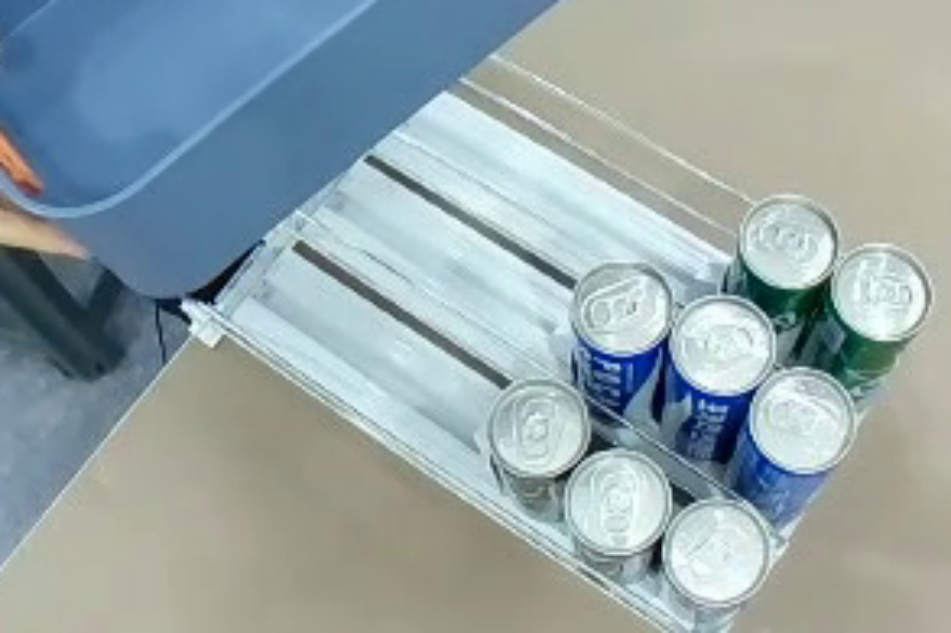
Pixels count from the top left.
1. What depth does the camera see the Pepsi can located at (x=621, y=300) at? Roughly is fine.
Approximately 568 millimeters.
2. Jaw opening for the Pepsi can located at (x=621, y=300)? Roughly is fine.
It's about 44 millimeters across.
